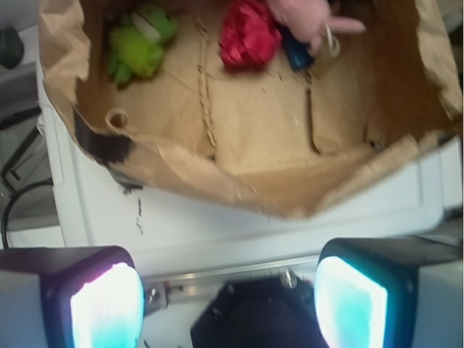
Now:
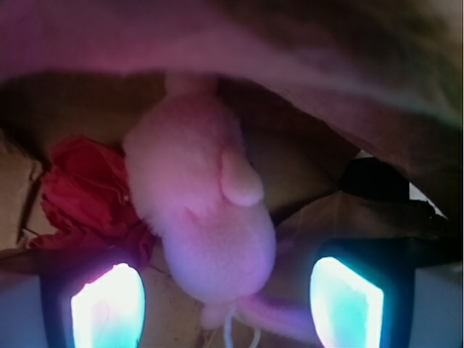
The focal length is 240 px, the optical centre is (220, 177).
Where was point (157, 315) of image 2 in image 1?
[285, 95]
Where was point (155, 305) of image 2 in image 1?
[282, 90]
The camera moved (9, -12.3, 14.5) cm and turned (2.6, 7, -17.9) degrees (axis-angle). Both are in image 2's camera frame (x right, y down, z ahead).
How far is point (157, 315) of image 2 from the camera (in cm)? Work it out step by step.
In image 1: (285, 95)
Lens distortion: small
Without the rotation = (285, 95) rotated by (-2.6, -7, 17.9) degrees = (273, 127)
Shift in y = 127 - 315 = -188 px
Pixels from centre = 127 - 177 = -50 px
Depth = (focal length · move down - pixels from centre · move ahead) / shift = (240 · (-12.3) - (-50) · 14.5) / (-188) = (-2952 - (-725)) / (-188) = -2227 / (-188) = 11.8 cm
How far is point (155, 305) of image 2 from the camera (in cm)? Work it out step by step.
In image 1: (282, 90)
Lens distortion: small
Without the rotation = (282, 90) rotated by (-2.6, -7, 17.9) degrees = (272, 122)
Shift in y = 122 - 305 = -183 px
Pixels from centre = 122 - 177 = -55 px
Depth = (focal length · move down - pixels from centre · move ahead) / shift = (240 · (-12.3) - (-55) · 14.5) / (-183) = (-2952 - (-797.5)) / (-183) = -2154.5 / (-183) = 11.8 cm
